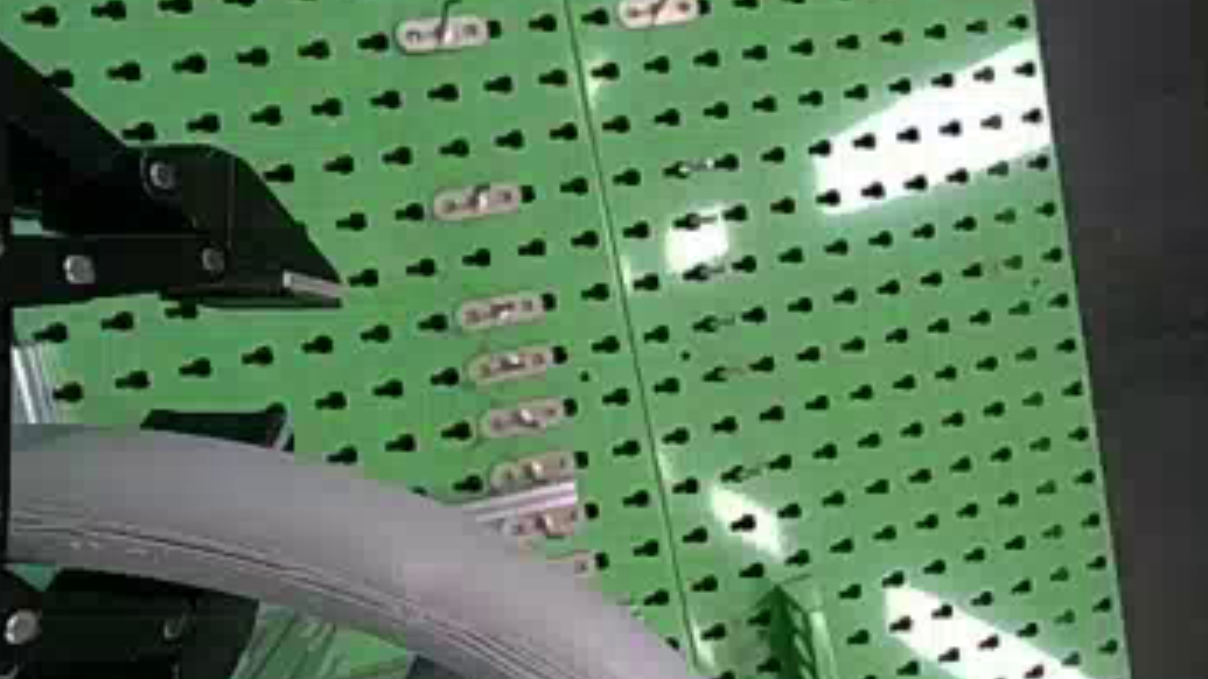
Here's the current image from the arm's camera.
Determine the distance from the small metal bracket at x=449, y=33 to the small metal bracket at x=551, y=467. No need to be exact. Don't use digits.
Four hundred five millimetres.

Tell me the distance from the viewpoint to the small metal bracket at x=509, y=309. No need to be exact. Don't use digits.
Six hundred ninety-three millimetres.

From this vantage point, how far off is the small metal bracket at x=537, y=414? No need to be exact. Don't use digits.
Seven hundred millimetres.

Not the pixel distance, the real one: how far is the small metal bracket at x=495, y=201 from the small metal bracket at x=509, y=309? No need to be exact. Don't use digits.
One hundred millimetres.

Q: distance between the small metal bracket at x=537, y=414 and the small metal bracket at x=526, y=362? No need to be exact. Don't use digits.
Fifty millimetres.

